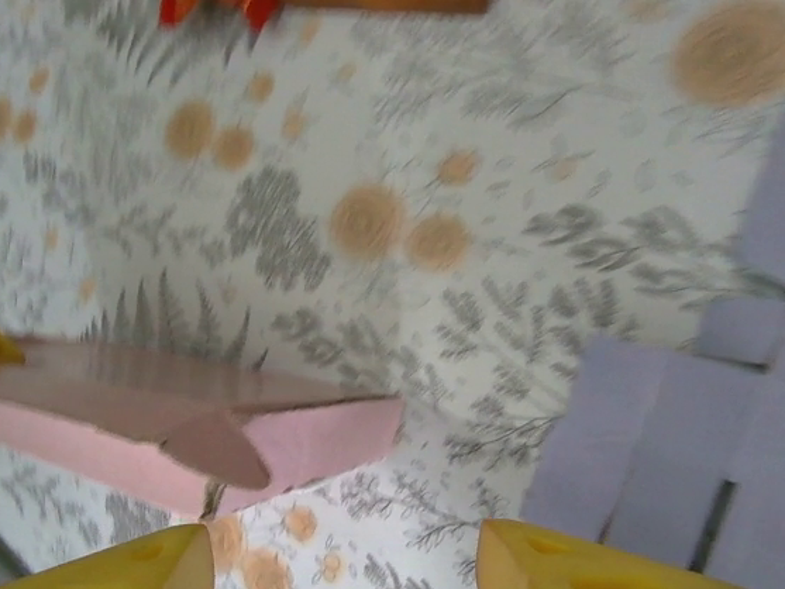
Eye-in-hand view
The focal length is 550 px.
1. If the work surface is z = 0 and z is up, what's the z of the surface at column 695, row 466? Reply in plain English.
Its height is 16 millimeters.
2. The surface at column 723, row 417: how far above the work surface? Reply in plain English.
It's 17 millimeters up.
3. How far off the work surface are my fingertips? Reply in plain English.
The drop is 173 millimeters.
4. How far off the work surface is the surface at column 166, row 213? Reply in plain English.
Its height is 0 millimeters.
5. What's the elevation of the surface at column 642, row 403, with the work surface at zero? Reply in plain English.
It's 18 millimeters up.
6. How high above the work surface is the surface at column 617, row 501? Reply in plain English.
Its height is 17 millimeters.
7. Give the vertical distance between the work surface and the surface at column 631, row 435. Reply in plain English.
Its height is 17 millimeters.
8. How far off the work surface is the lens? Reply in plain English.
It's 260 millimeters up.
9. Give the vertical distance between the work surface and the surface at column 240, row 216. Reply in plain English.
It's 0 millimeters up.
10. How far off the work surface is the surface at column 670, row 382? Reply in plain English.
Its height is 20 millimeters.
